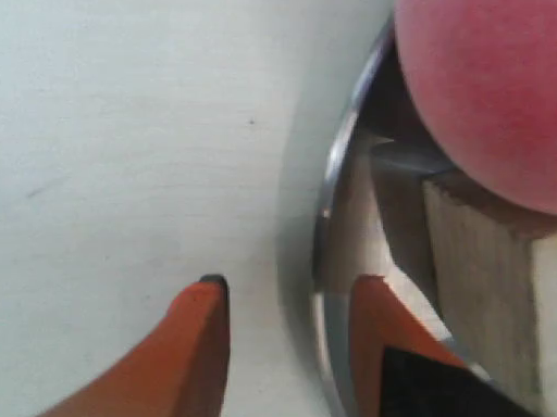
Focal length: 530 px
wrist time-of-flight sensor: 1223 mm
Are the camera and the pink ball at pixel (529, 55) less than 100 millimeters apart? Yes or no? Answer: yes
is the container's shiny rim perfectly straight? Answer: no, the shiny rim is curved.
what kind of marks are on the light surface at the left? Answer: it has a few small dark specks and faint scuffs on it.
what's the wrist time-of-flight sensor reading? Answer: it's reading 1223 mm.
Please determine how far apart point (242, 355) and point (244, 65) are. In millimetres, please. Answer: 84 millimeters
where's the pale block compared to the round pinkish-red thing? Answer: the pale block is in the metal container, right next to and partly under the round pinkish-red thing.
Camera distance of point (274, 119)? In millimetres, please. Answer: 141 millimeters
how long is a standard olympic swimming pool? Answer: an olympic swimming pool is 50 metres long.
Taking depth into account, what's the distance between point (477, 158) and the pink ball at pixel (529, 55)? In millimetres, please. Answer: 24 millimeters
